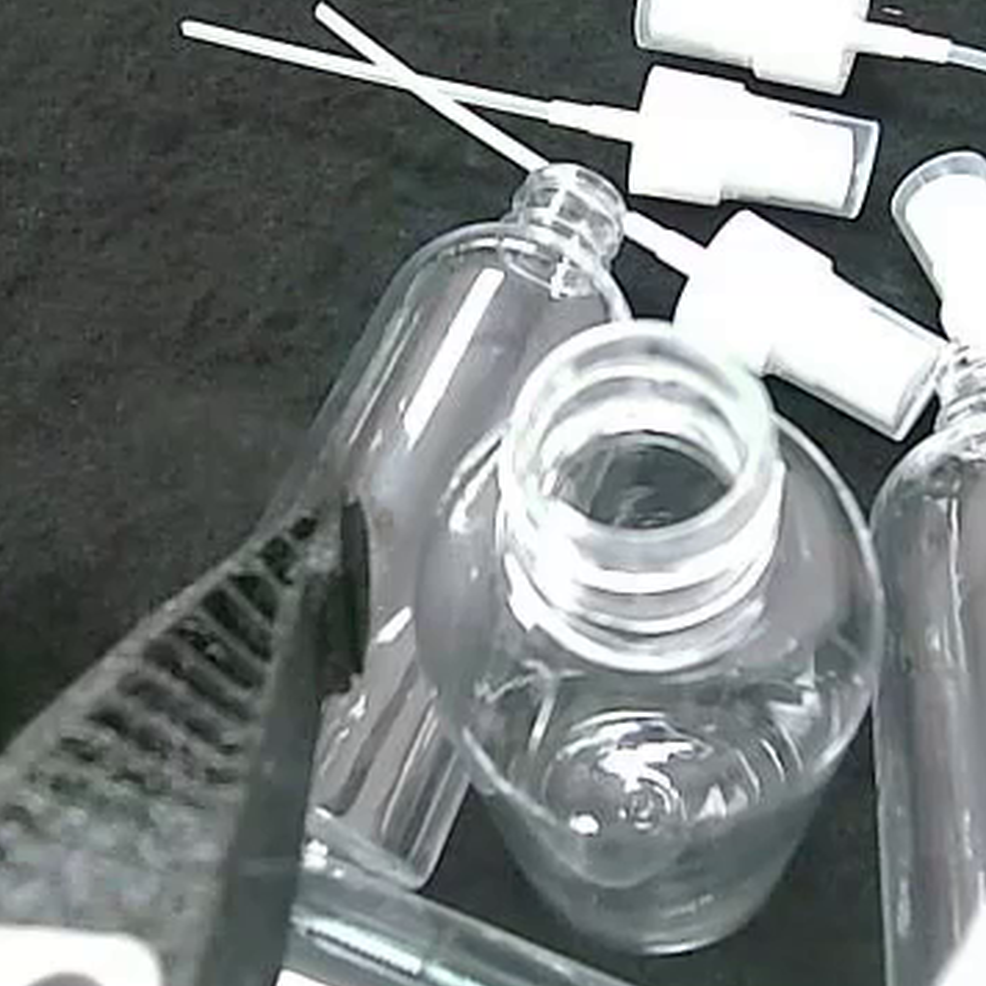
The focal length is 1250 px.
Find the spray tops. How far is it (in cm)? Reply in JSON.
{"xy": [751, 20], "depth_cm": 23.7}
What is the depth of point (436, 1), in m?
0.269
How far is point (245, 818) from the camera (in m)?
0.092
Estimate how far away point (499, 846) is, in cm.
17.8
